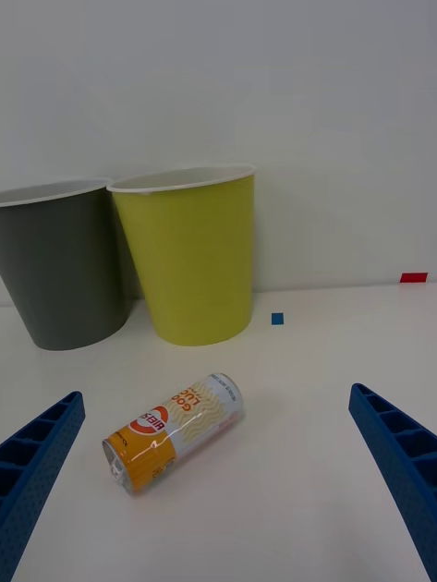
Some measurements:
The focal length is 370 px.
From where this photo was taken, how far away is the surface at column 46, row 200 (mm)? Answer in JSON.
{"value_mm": 437}

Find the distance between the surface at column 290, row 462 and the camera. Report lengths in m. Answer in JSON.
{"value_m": 0.33}

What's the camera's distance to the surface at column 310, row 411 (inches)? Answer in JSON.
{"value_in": 15}

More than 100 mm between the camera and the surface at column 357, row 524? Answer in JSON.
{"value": true}

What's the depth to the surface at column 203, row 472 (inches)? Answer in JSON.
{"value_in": 13}

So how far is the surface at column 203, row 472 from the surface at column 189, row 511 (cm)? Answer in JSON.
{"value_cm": 4}

